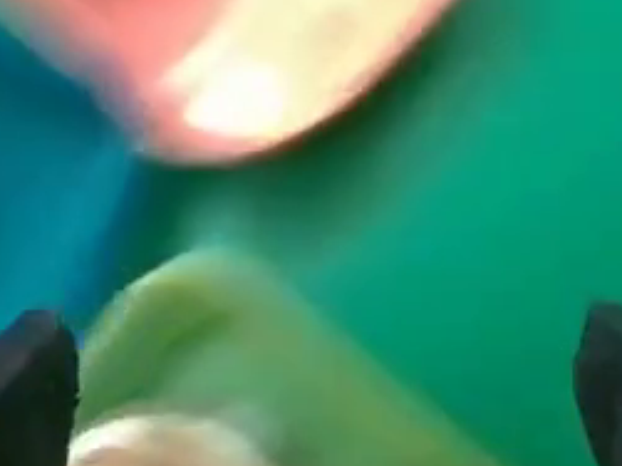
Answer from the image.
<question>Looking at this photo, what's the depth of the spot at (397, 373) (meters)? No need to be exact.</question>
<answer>0.26 m.</answer>
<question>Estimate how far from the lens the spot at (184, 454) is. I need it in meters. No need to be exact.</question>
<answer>0.26 m.</answer>
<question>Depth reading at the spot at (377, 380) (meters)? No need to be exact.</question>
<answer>0.26 m.</answer>
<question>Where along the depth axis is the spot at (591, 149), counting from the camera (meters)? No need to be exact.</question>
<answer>0.27 m.</answer>
